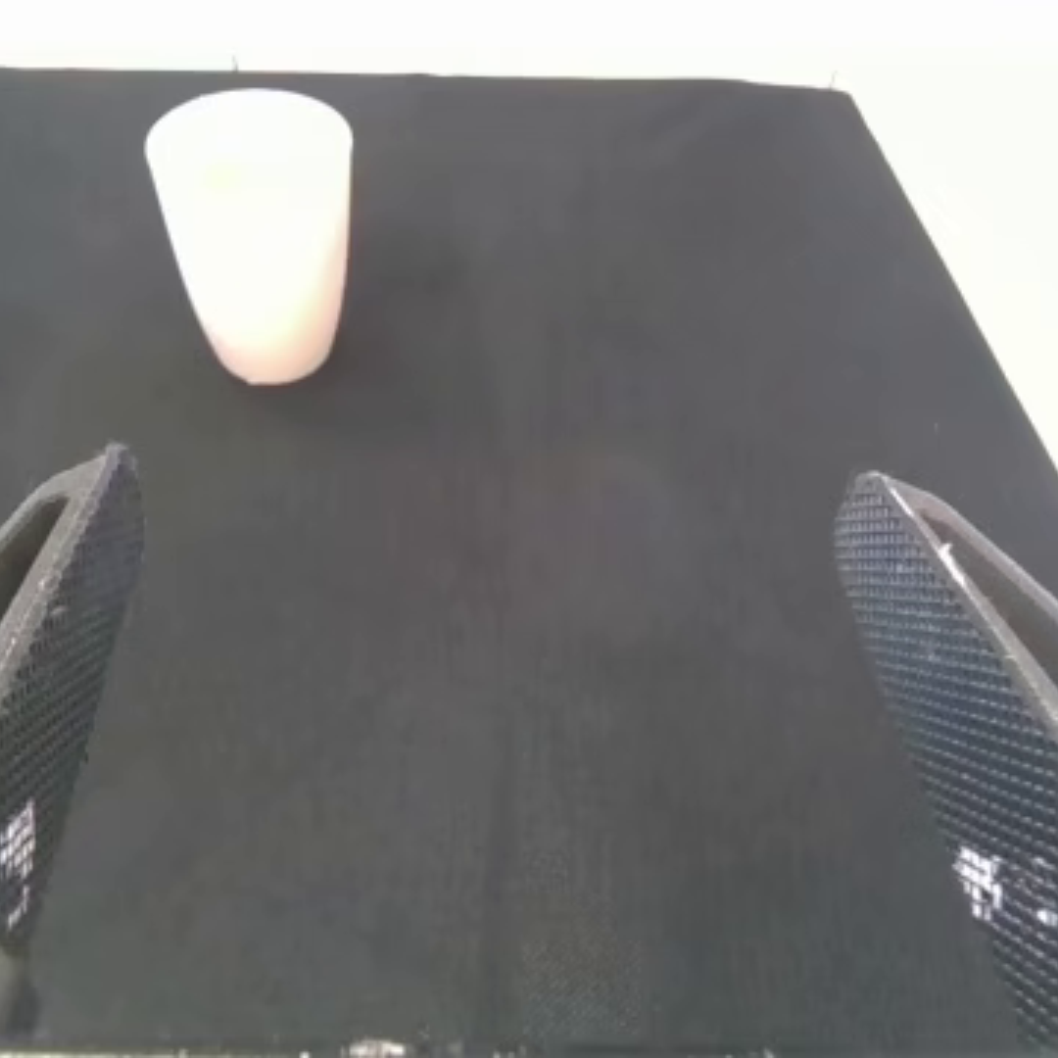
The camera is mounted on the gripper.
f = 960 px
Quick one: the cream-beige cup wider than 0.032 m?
Yes

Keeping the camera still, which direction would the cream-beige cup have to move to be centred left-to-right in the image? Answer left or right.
Right

